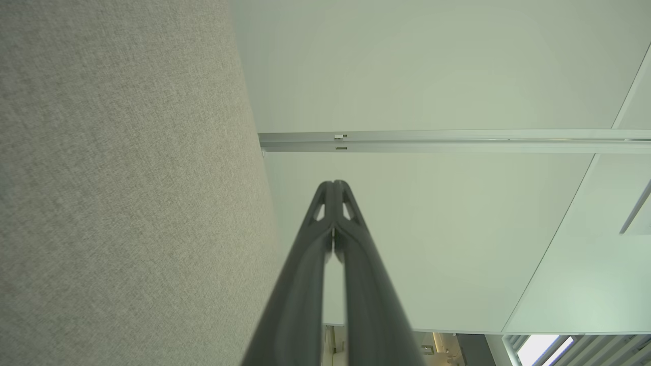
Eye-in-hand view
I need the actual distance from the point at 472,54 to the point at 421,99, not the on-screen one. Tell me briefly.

distance from the point at 472,54 to the point at 421,99 is roughly 14.2 centimetres

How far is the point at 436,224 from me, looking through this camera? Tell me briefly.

In camera coordinates, the point at 436,224 has a depth of 81.2 centimetres.

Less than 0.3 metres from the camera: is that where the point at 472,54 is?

Nope.

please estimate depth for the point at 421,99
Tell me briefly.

Looking through the camera, the point at 421,99 is about 61.5 centimetres away.

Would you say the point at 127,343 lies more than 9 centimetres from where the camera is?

Yep.

